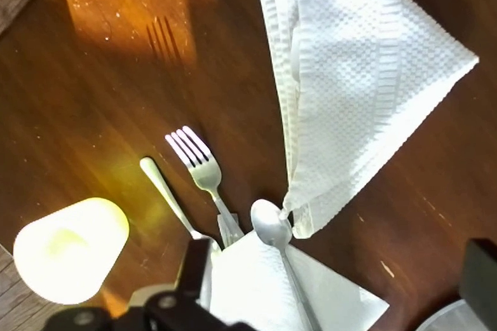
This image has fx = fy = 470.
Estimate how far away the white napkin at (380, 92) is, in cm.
35.9
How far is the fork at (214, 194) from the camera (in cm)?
43.6
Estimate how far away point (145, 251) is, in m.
0.469
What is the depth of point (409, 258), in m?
0.429
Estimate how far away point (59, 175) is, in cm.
45.0
